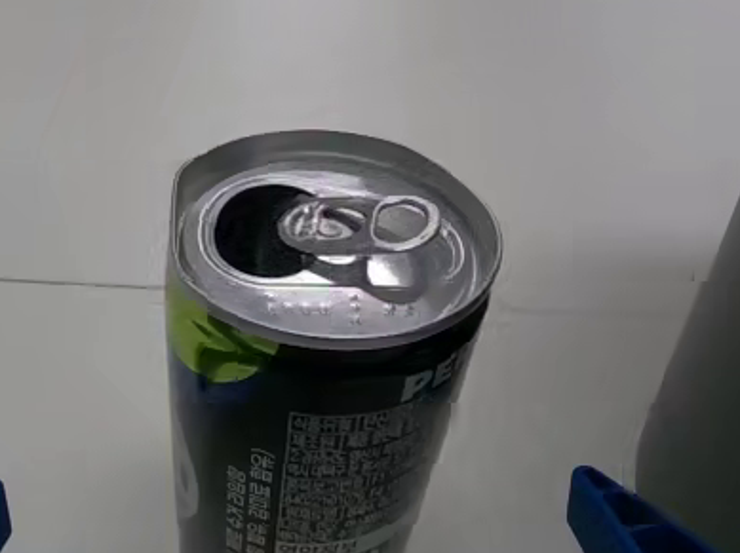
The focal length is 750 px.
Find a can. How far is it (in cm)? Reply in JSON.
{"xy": [322, 333], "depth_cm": 9.9}
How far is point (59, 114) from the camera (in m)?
0.336
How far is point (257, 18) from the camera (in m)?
0.429
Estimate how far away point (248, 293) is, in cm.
10.4
